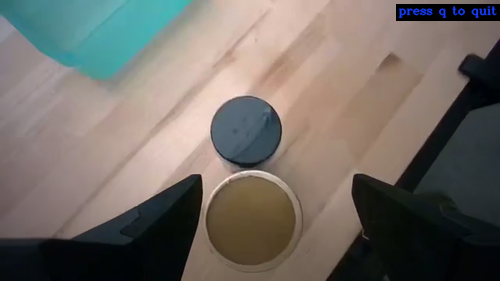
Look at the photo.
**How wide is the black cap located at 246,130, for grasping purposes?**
Roughly 0.044m.

